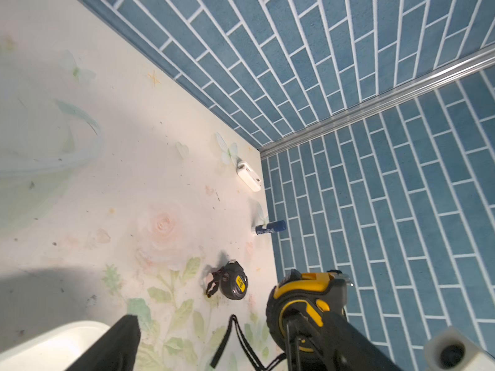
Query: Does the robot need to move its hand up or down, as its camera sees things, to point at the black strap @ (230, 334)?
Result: down
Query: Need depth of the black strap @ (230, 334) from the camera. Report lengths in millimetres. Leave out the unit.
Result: 428
